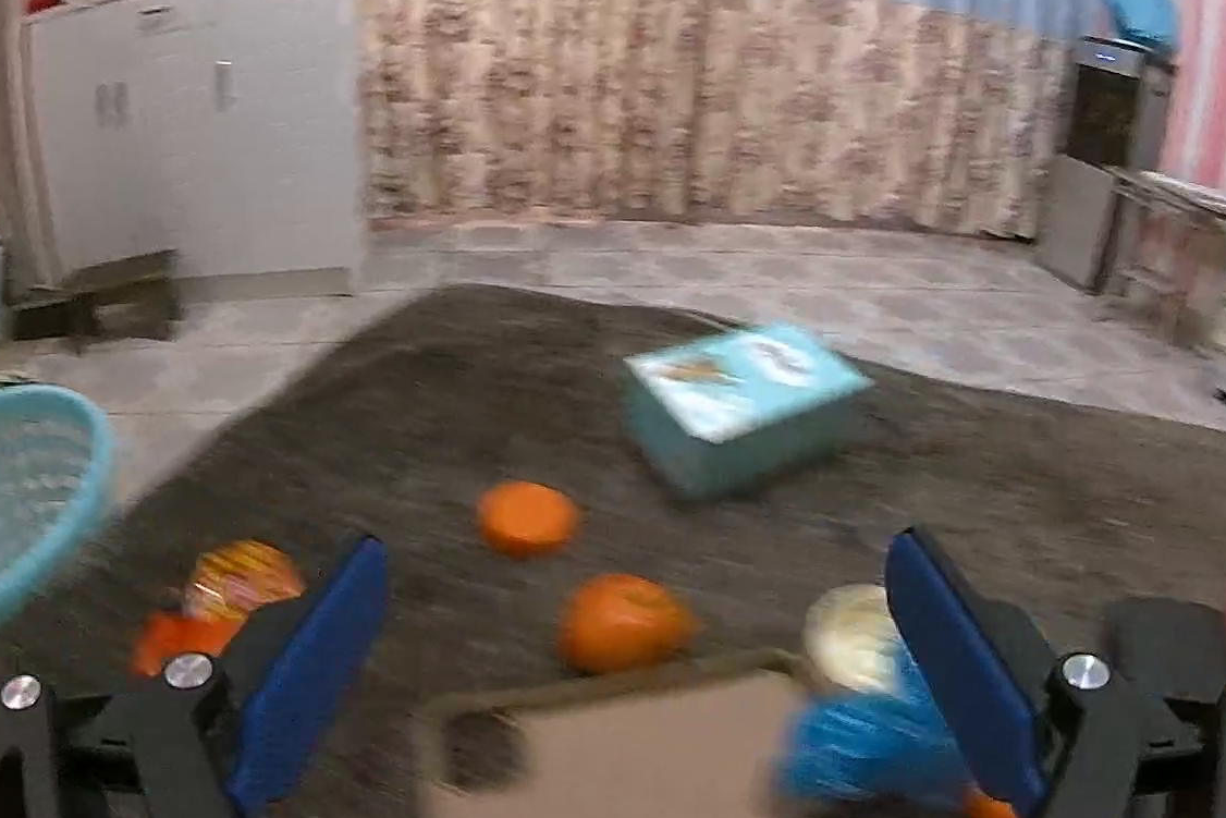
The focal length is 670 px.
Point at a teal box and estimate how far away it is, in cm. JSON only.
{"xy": [731, 407], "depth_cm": 33.2}
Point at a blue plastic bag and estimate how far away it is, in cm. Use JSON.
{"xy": [851, 746], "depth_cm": 18.0}
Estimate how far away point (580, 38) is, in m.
2.09
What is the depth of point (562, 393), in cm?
40.7
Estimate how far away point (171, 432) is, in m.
1.12
